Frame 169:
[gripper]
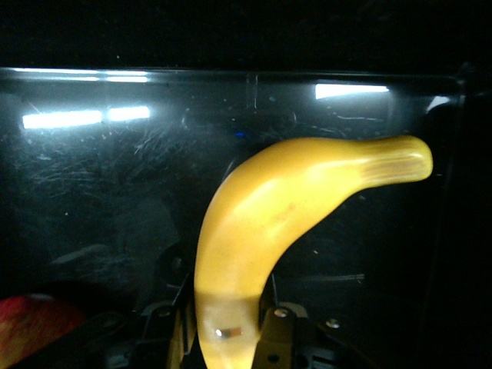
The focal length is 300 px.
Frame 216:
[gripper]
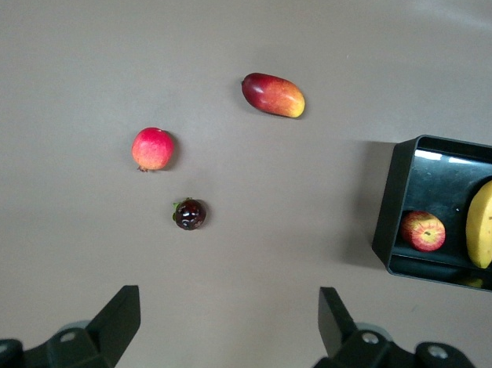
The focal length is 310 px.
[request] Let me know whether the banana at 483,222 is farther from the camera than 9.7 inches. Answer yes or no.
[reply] yes
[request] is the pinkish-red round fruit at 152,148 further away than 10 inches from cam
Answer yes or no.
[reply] yes
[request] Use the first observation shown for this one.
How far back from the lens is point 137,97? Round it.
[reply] 6 inches
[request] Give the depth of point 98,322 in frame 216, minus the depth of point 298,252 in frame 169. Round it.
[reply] -2 inches
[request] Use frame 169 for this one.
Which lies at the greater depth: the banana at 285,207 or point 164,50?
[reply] point 164,50
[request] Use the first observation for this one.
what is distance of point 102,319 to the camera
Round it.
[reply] 4 inches
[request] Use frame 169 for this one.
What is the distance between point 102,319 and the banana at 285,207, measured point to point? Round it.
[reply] 3 inches
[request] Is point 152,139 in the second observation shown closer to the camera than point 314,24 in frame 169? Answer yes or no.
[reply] no
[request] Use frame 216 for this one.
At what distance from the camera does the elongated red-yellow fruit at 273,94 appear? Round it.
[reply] 21 inches
